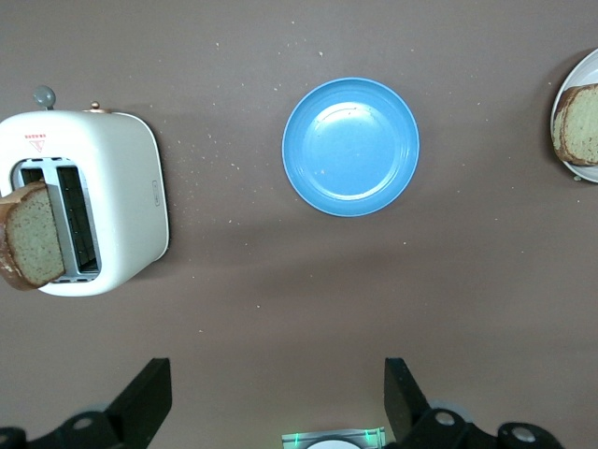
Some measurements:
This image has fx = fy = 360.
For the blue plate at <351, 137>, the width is 199 mm.
